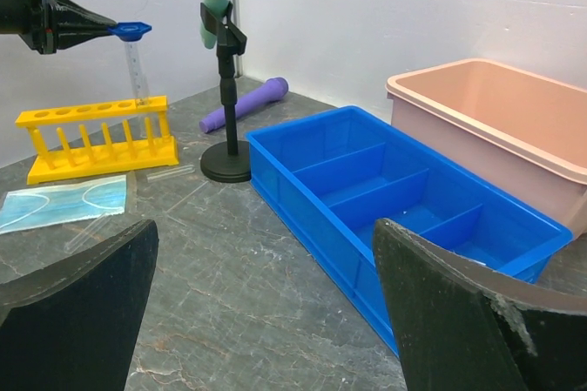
<question>Width across the yellow rack, please.</question>
<answer>11.0cm</answer>
<question>How far back from the lens is the mask?</question>
<answer>54.0cm</answer>
<question>What's the depth to the yellow rack?</question>
<answer>61.6cm</answer>
